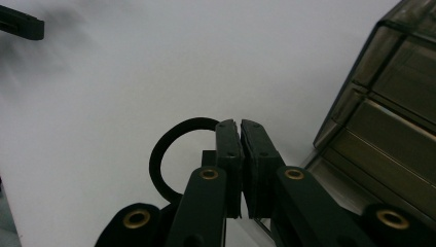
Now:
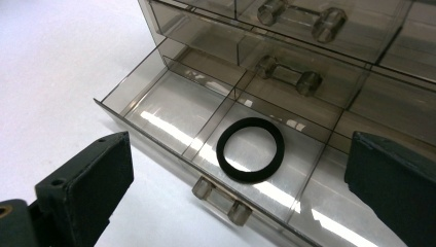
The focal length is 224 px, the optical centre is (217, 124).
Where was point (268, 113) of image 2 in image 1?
out of view
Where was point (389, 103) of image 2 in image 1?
out of view
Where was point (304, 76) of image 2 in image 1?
out of view
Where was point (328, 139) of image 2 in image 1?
out of view
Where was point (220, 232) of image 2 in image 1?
out of view
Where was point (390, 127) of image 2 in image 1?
out of view
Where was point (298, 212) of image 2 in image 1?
out of view
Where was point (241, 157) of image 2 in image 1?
out of view
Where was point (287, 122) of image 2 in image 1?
out of view
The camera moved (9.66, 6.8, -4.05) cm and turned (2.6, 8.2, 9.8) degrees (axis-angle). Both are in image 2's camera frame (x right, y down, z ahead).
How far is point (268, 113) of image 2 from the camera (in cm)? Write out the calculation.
Match in image 1: out of view, so can't triangulate
Depth ≈ 16.5 cm
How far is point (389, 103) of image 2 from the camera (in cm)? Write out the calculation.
Match in image 1: out of view, so can't triangulate
Depth ≈ 10.4 cm
